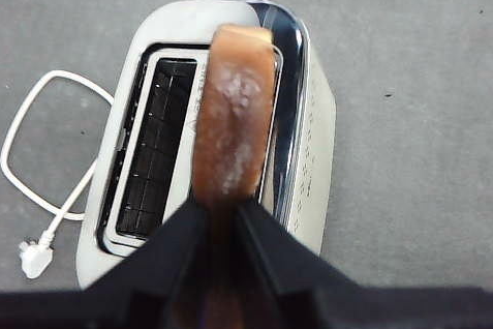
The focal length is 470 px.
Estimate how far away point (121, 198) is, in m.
0.35
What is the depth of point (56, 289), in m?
0.56
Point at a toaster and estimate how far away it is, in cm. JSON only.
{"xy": [141, 183], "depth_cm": 37.5}
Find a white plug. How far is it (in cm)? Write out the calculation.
Pixel: (34, 253)
Edge pixels: (20, 254), (52, 254)
Apparent size = 52 - 20 = 32 px
Actual size ~ 3.8 cm
Depth = focal length * actual size / apparent size = 470 * 3.8 / 32 = 55.8 cm
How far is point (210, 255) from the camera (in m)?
0.11
